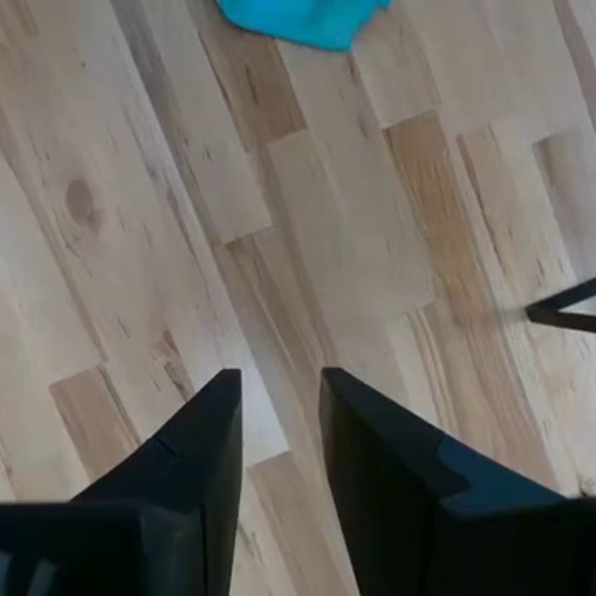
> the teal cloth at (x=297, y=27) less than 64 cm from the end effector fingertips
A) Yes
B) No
A) Yes
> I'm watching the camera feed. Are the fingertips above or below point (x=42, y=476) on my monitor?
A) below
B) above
B) above
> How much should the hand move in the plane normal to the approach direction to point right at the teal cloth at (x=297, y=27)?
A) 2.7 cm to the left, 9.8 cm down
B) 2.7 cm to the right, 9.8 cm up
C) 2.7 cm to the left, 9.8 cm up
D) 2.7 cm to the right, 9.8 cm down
B) 2.7 cm to the right, 9.8 cm up
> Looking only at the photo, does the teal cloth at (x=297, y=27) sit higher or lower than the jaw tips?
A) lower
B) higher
B) higher
